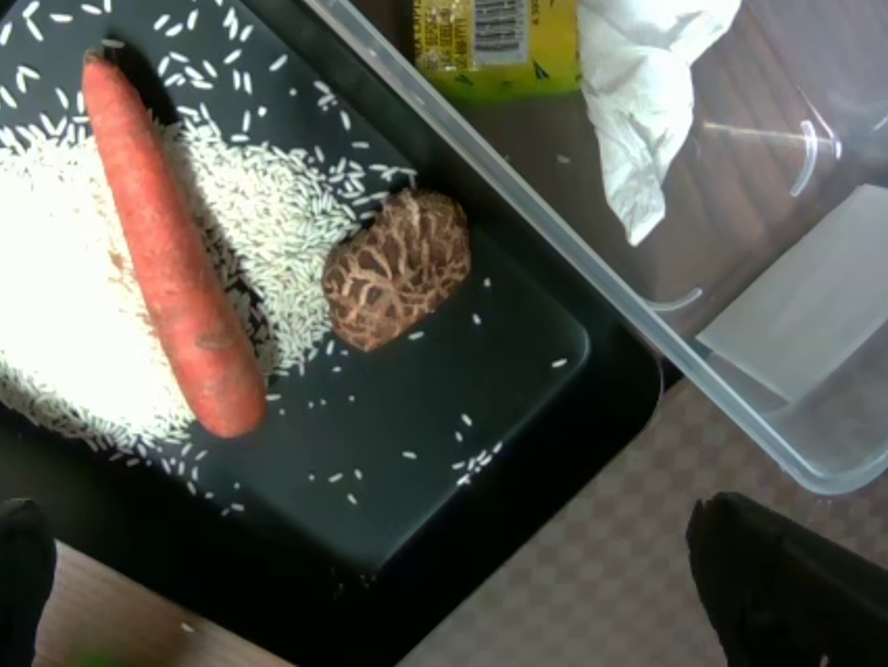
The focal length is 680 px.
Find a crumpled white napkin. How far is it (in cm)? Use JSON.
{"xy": [651, 21], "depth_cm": 22.5}
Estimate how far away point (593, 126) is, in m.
0.258
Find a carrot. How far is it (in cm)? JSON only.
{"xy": [171, 253], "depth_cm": 22.1}
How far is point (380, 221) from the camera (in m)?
0.240
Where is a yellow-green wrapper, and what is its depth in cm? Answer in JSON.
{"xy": [492, 3], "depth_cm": 20.9}
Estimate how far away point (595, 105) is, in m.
0.240
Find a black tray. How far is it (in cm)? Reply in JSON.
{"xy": [536, 363], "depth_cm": 29.0}
